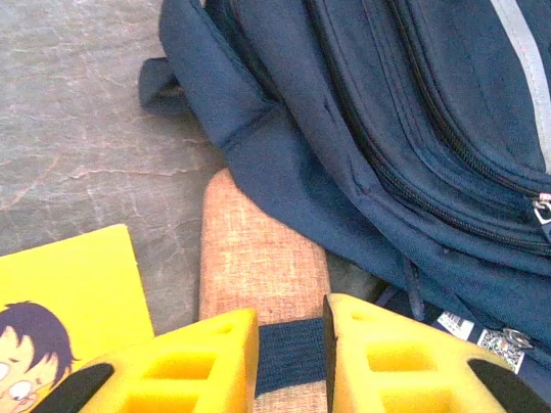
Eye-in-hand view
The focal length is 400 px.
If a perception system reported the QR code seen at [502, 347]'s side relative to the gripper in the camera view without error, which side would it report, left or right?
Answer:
right
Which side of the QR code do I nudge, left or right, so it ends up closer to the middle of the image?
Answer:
right
